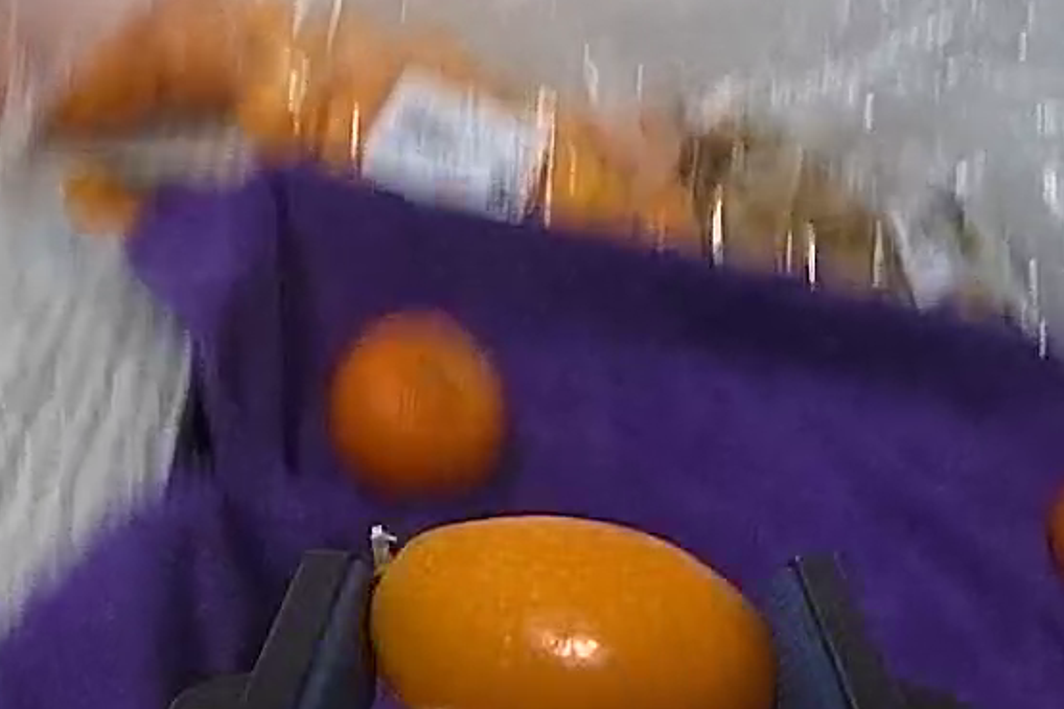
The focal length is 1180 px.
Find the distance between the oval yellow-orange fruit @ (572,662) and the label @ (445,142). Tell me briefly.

Close to 30.7 centimeters.

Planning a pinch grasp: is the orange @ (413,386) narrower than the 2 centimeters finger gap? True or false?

false

